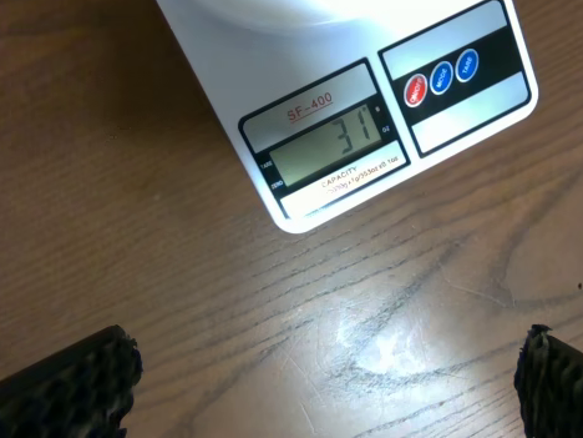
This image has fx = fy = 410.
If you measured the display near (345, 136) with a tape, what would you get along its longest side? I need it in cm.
5.0cm end to end.
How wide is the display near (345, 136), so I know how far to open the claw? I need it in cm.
1.7cm
